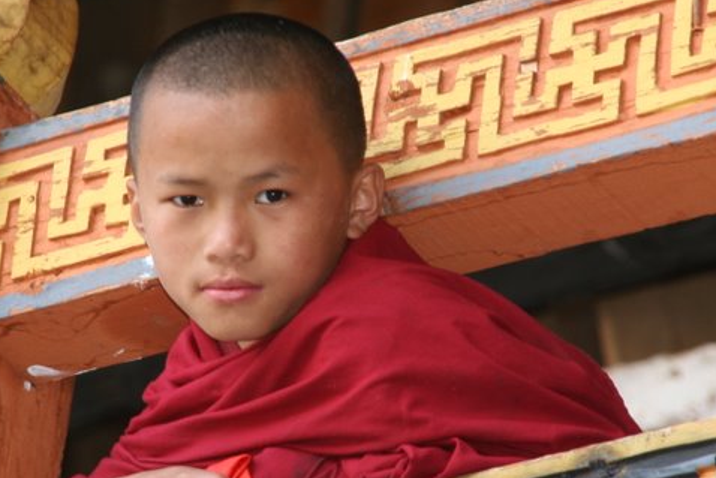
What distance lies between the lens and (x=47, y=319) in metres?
5.56

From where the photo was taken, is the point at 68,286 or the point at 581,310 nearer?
the point at 68,286

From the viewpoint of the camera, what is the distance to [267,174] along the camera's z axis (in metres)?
5.04

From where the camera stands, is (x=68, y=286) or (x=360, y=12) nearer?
(x=68, y=286)

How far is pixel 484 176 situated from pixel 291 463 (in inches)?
18.4

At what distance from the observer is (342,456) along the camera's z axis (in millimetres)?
4855

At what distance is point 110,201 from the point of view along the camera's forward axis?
220 inches

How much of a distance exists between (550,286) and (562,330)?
154 mm

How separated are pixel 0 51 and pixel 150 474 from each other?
115 centimetres

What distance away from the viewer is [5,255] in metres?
5.65

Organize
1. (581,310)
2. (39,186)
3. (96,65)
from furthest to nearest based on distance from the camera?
(96,65) > (581,310) > (39,186)

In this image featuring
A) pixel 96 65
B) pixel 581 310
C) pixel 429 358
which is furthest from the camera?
pixel 96 65

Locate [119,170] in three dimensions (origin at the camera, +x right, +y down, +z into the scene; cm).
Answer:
(-29, -8, 559)

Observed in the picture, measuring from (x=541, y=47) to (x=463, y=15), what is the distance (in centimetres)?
15

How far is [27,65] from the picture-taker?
5.95 m

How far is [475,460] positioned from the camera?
463cm

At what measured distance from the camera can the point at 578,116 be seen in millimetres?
5118

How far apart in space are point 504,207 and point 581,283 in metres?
5.54

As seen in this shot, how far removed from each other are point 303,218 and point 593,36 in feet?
1.34

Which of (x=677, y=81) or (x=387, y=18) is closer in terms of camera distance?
(x=677, y=81)

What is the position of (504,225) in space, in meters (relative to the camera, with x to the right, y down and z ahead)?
(0.17, -0.02, 5.23)

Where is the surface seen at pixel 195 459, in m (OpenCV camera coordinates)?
(-0.18, 0.24, 5.00)

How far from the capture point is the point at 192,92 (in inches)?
203
